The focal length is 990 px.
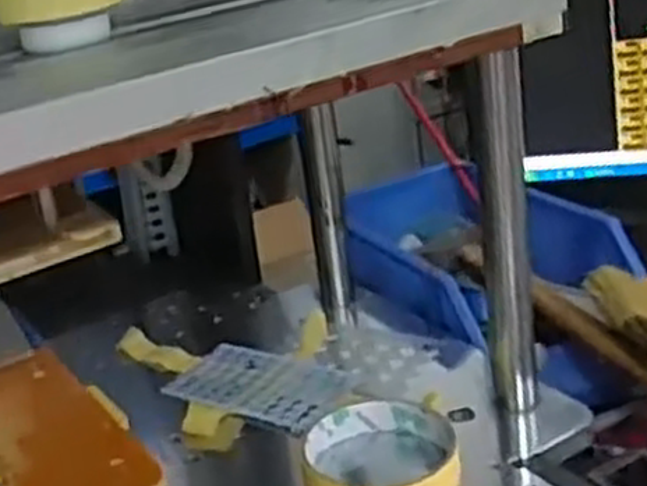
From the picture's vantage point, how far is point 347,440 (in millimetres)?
564

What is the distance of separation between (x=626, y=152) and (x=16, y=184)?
0.644m

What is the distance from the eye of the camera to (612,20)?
31.61 inches

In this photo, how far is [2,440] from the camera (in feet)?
1.428

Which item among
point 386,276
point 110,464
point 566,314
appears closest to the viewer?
point 110,464

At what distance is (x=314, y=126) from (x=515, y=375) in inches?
8.26

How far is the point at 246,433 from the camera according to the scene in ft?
1.912

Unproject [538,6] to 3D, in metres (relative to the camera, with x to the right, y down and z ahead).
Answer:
(0.082, -0.090, 0.378)

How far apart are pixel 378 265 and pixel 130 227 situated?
0.726ft

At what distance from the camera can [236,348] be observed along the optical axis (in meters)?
0.669

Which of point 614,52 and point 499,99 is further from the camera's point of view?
point 614,52

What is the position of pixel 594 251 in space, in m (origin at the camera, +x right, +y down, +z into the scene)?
(0.192, 0.005, 0.721)

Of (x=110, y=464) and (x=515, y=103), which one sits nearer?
(x=110, y=464)

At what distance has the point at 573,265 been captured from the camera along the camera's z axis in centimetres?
73.7

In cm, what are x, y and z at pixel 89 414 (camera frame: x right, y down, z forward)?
(-10.6, 7.8, 45.0)

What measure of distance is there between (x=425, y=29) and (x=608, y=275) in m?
0.319

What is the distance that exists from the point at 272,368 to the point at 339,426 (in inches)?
3.74

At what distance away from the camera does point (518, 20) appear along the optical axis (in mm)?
374

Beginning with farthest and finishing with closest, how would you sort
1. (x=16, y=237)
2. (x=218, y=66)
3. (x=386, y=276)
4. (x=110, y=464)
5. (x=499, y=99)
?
(x=386, y=276), (x=499, y=99), (x=110, y=464), (x=16, y=237), (x=218, y=66)

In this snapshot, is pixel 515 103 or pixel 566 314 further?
pixel 566 314

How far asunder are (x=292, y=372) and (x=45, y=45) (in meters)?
0.326

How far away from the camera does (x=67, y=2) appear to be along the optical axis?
33.9 centimetres

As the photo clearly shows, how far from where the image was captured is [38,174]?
28.4 centimetres
